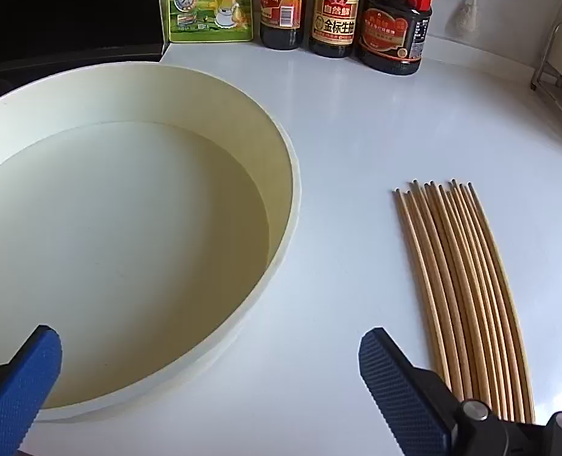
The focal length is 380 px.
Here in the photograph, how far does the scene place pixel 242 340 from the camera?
0.22 meters

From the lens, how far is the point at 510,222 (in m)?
0.32

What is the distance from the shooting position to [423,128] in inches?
15.69

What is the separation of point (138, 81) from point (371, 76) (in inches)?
12.54

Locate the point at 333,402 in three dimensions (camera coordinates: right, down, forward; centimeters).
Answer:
(3.4, 10.2, 20.2)

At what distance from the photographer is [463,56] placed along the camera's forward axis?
0.54 meters

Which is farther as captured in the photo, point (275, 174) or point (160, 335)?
point (275, 174)

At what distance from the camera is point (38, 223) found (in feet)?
0.75

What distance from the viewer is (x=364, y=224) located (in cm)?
29.4

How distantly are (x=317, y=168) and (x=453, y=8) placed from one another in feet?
1.41

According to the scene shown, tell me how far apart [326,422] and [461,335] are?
0.371 ft

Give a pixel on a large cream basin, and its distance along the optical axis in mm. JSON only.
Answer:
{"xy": [291, 195], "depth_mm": 194}

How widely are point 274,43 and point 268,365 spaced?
43.8 cm

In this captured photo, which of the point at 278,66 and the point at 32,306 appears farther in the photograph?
the point at 278,66

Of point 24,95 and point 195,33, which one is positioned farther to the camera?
point 195,33

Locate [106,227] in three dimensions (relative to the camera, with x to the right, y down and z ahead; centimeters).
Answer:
(-11.8, -0.1, 23.3)

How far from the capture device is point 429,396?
0.257 feet

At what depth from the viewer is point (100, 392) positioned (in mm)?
164
